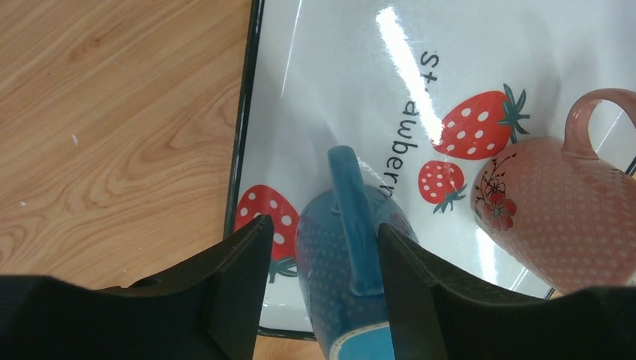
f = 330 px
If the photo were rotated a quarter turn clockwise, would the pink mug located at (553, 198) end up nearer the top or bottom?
Bottom.
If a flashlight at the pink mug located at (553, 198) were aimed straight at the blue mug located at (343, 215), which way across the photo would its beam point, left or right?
Left.
